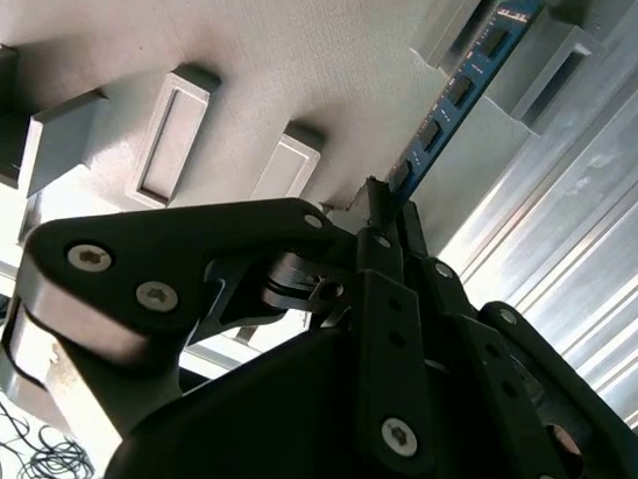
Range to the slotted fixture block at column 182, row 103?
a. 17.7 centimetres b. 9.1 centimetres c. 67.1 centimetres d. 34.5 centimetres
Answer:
a
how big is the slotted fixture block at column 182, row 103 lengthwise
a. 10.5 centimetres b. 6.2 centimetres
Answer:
b
